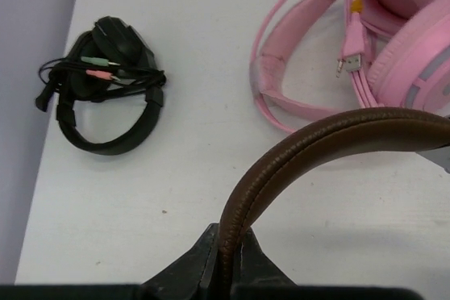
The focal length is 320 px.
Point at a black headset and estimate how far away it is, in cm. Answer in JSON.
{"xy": [117, 52], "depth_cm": 39.8}
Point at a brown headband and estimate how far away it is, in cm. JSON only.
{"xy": [377, 129], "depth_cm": 11.4}
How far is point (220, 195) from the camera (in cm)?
37.6
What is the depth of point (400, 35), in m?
0.238
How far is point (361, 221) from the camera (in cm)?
31.4
